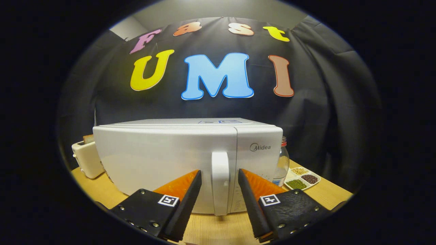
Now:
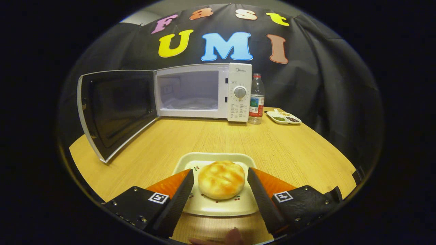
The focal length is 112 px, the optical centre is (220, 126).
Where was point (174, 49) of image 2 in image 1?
[148, 79]
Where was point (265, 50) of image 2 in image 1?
[268, 80]
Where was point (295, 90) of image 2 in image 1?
[304, 131]
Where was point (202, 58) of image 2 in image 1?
[183, 96]
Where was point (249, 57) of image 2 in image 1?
[249, 93]
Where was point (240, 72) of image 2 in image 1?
[260, 151]
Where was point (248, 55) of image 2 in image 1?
[247, 89]
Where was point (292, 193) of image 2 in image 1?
on the gripper
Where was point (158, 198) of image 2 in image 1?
on the gripper
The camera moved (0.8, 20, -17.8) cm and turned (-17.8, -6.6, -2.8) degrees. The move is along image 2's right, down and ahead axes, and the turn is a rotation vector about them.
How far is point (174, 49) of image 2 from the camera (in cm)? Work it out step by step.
Same point in image 1: (148, 79)
Lens distortion: too large to triangulate
Estimated depth ≈ 57.9 cm
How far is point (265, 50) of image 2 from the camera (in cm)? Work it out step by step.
Same point in image 1: (268, 80)
Lens distortion: too large to triangulate
Estimated depth ≈ 53.1 cm
